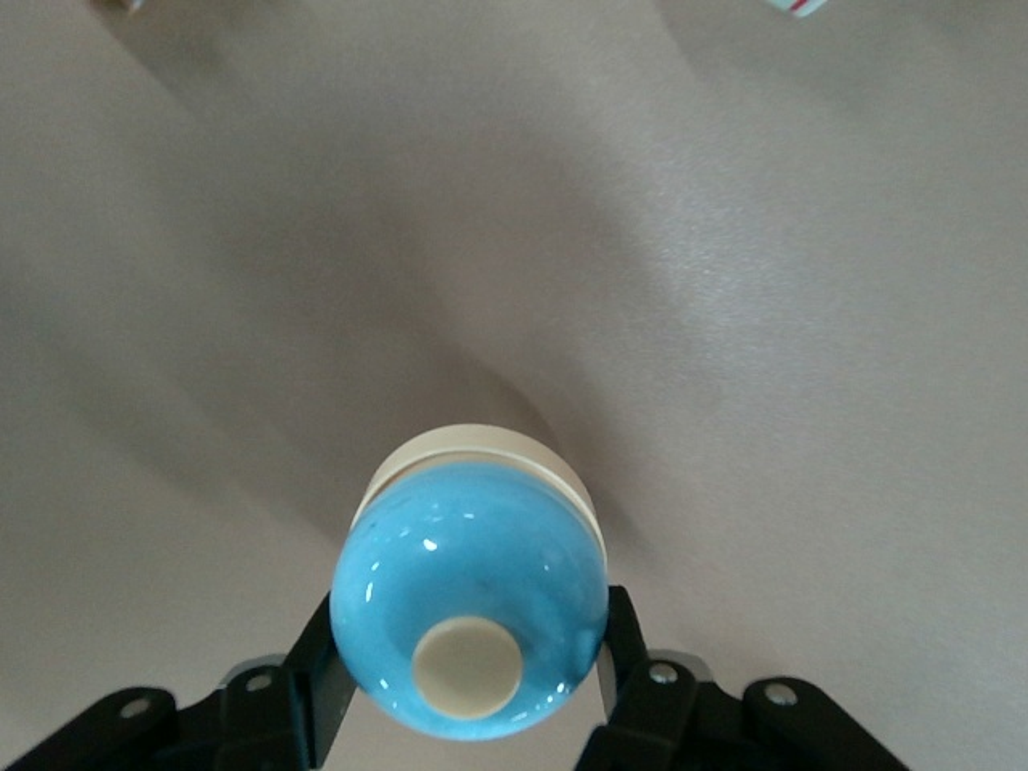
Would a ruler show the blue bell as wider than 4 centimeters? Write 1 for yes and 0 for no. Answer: 1
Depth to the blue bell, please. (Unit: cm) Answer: 11.1 centimeters
